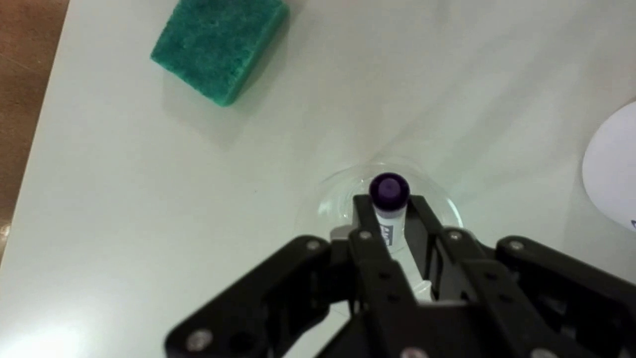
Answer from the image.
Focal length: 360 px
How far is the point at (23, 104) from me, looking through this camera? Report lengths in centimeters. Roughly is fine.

Looks like 116 cm.

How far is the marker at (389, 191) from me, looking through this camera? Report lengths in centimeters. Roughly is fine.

Looks like 16 cm.

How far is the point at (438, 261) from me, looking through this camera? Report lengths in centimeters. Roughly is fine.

Looks like 13 cm.

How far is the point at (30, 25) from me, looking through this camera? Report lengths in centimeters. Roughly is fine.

Looks like 109 cm.

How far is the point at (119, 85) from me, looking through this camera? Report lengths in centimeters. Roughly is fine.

Looks like 27 cm.

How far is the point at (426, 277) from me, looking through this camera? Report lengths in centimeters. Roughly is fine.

Looks like 14 cm.

